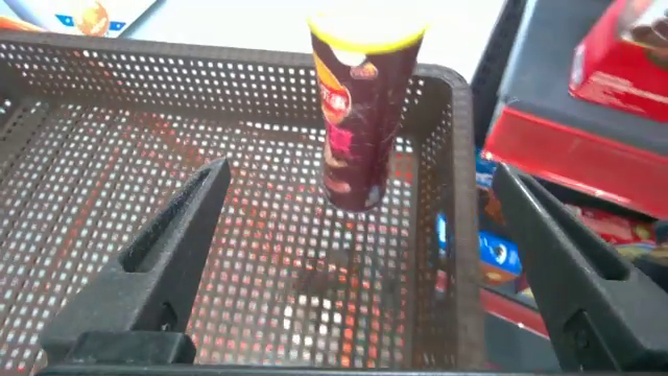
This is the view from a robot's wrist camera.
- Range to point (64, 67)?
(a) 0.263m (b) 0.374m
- b
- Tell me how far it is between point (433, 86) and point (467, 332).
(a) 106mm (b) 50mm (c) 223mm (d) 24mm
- c
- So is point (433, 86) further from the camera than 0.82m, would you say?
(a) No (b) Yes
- a
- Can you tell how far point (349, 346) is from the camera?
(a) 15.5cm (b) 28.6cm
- b
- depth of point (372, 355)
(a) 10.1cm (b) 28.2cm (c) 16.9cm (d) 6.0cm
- b
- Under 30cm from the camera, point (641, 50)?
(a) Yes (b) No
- a
